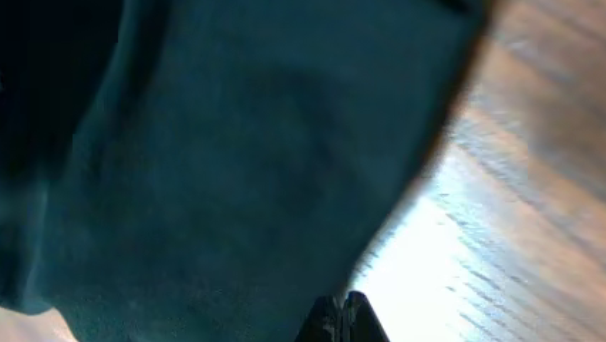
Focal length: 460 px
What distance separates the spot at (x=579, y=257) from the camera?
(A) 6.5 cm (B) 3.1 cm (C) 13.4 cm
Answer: (C)
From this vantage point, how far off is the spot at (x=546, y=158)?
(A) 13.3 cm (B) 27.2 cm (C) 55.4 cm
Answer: (A)
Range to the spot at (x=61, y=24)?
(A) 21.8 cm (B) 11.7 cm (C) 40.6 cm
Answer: (A)
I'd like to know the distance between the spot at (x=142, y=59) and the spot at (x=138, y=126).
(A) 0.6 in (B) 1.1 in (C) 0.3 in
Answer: (B)
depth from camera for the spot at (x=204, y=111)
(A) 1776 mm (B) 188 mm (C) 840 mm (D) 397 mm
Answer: (B)
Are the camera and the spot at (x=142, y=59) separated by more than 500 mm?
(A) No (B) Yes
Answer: (A)
